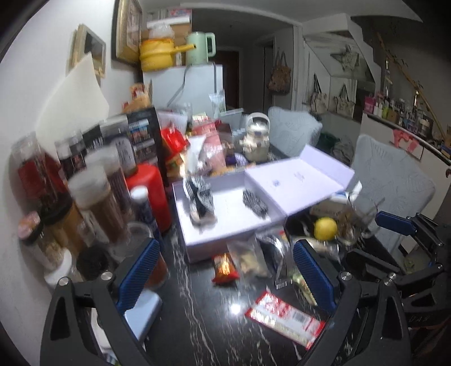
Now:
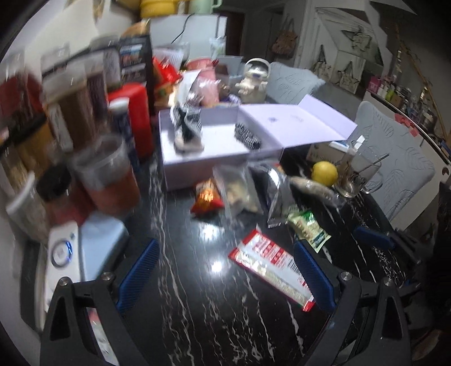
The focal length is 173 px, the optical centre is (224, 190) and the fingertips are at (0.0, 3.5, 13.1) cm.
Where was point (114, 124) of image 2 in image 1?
[137, 211]
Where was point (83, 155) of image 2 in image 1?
[118, 246]
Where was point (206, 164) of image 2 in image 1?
[221, 241]
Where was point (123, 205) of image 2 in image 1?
[154, 279]
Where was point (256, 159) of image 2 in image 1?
[263, 230]
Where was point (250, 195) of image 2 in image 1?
[259, 264]
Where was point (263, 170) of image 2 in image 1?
[270, 241]
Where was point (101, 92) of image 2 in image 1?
[122, 185]
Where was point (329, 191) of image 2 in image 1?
[329, 247]
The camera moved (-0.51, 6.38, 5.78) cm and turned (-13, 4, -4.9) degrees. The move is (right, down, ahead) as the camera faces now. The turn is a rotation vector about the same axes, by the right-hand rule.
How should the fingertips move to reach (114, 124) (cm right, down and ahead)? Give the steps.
Same point in image 1: (137, 211)
Lens distortion: too large to triangulate
Depth: about 21.7 cm
Right of the camera: about -17.4 cm
Down from the camera: about -10.4 cm
Offset = (right, down, depth) - fingertips = (-17.4, -10.4, 21.7) - (0.0, 3.5, 13.1) = (-17.4, -13.9, 8.6) cm
Between the fingers? no
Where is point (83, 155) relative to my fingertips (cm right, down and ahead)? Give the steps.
Same point in image 1: (118, 246)
Lens distortion: too large to triangulate
Depth: about 15.6 cm
Right of the camera: about -17.2 cm
Down from the camera: about -4.3 cm
Offset = (right, down, depth) - fingertips = (-17.2, -4.3, 15.6) - (0.0, 3.5, 13.1) = (-17.2, -7.8, 2.5) cm
Between the fingers? no
